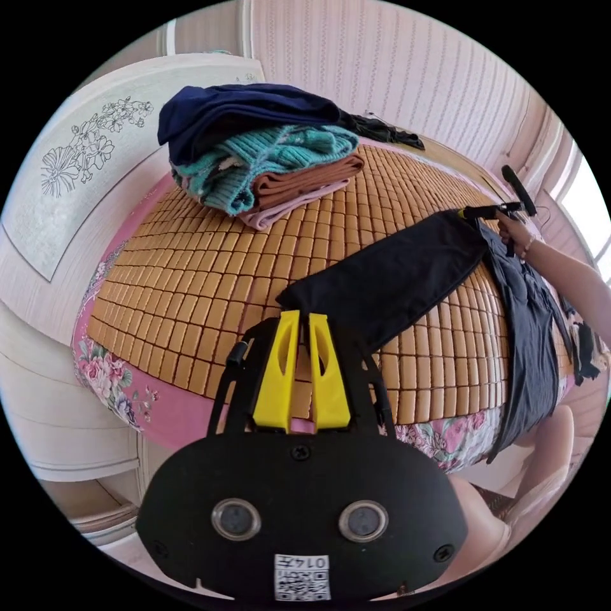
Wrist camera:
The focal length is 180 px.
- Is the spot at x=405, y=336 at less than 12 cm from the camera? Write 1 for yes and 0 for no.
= 0
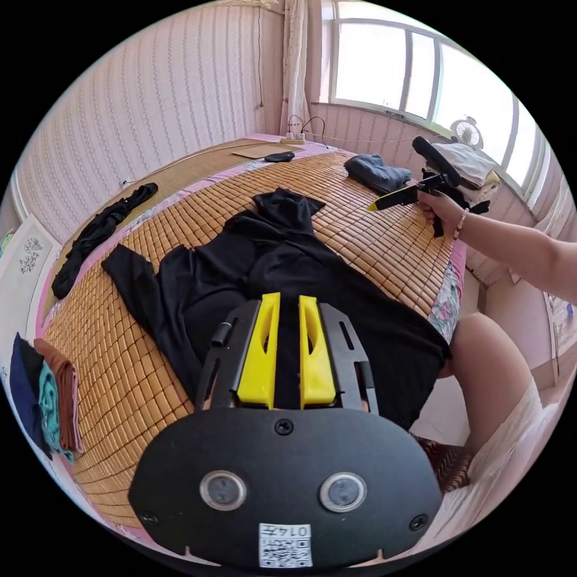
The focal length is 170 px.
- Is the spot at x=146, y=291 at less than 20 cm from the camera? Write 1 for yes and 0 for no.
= 0
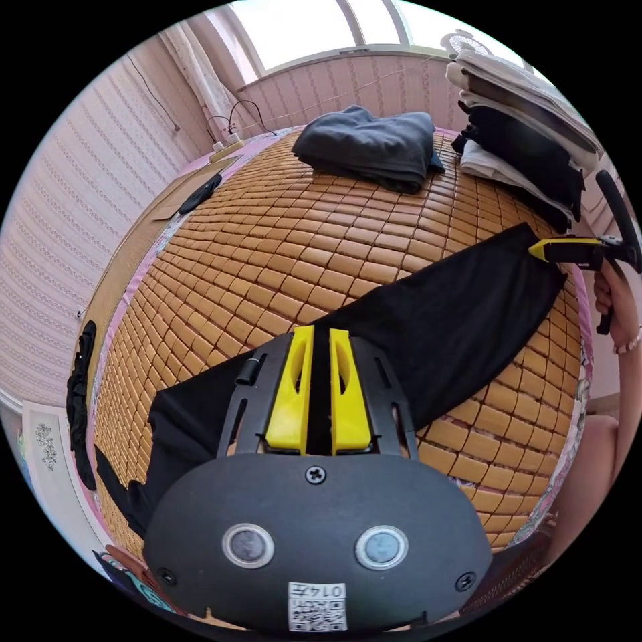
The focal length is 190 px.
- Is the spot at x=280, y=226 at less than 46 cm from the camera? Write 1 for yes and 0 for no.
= 1
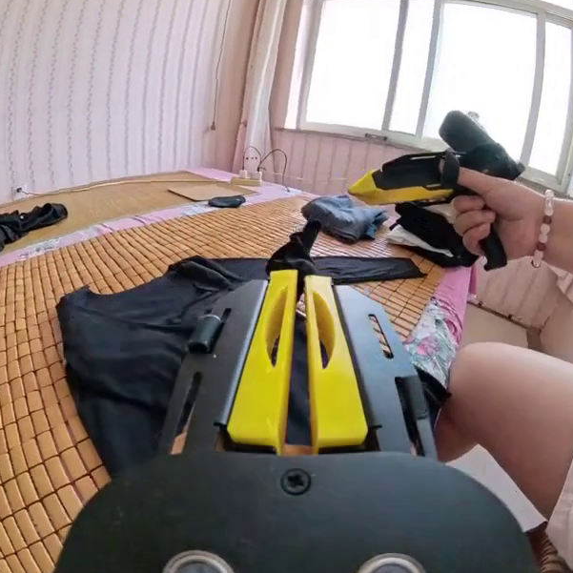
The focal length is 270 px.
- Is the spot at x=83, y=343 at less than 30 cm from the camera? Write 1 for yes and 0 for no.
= 0
